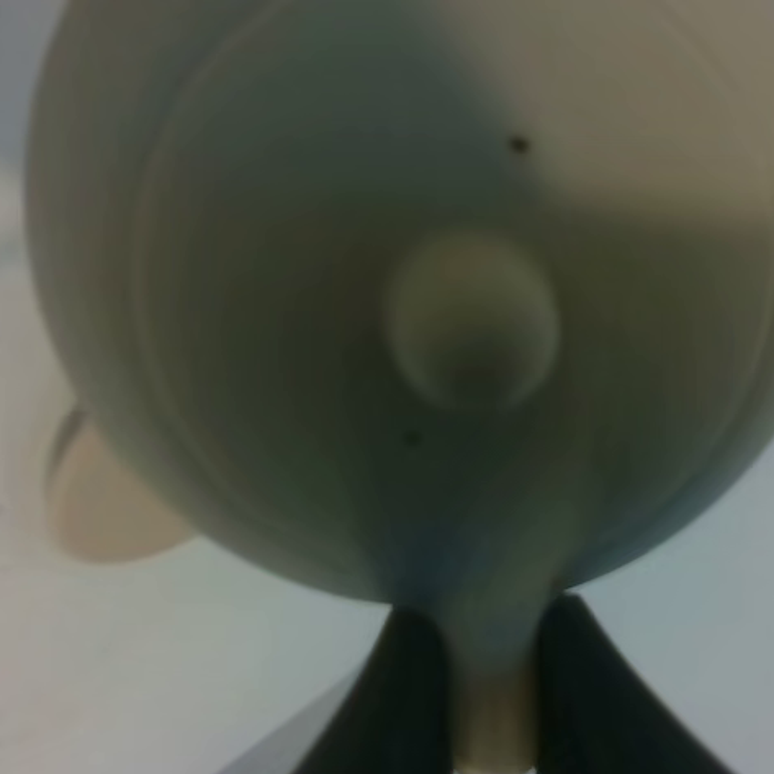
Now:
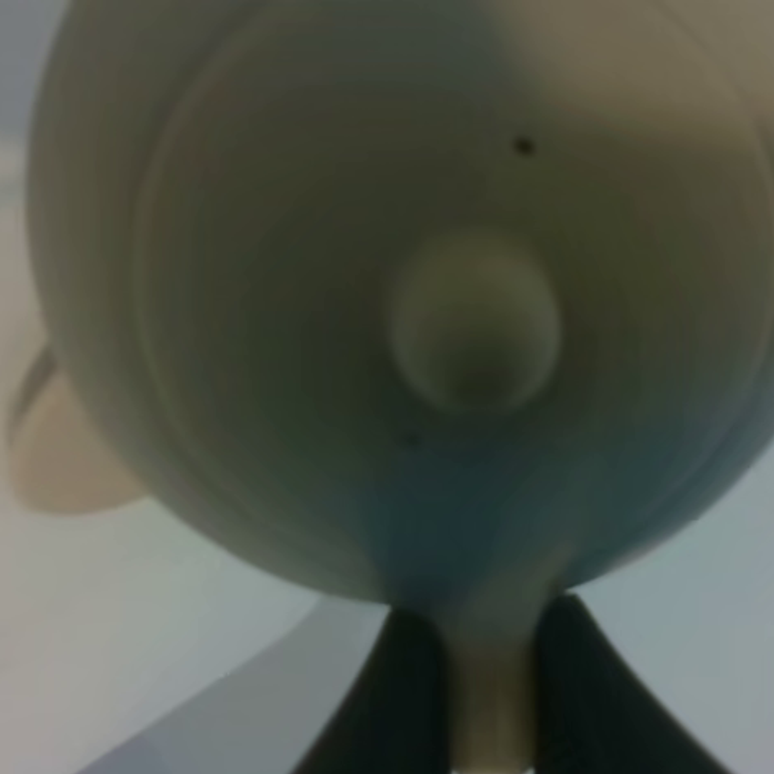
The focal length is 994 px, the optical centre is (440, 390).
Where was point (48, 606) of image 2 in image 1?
[101, 655]
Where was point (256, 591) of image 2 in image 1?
[306, 635]
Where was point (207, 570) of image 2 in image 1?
[254, 615]
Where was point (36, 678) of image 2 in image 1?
[97, 728]
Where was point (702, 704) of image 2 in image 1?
[758, 726]
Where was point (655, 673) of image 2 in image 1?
[708, 697]
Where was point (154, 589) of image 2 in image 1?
[204, 636]
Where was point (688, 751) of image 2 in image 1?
on the gripper
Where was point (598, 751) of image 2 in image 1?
on the gripper
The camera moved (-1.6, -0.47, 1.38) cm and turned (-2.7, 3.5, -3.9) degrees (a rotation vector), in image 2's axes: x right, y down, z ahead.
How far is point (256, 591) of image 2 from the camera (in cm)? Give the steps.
Same point in image 1: (306, 635)
Lens distortion: small
Corrected for the turn = (306, 635) rotated by (2.7, -3.5, 3.9) degrees = (230, 576)
Parallax in x = 230 - 256 = -26 px
Pixels from centre = 230 - 440 = -210 px
Depth = (focal length · move right - pixels from centre · move ahead) / parallax = (994 · (-1.6) - (-210) · 1.38) / (-26) = (-1590.4 - (-289.8)) / (-26) = -1300.6 / (-26) = 50.0 cm
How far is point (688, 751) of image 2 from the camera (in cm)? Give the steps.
Same point in image 1: it moves with the camera, so can't triangulate
Estimated depth ≈ 8.2 cm
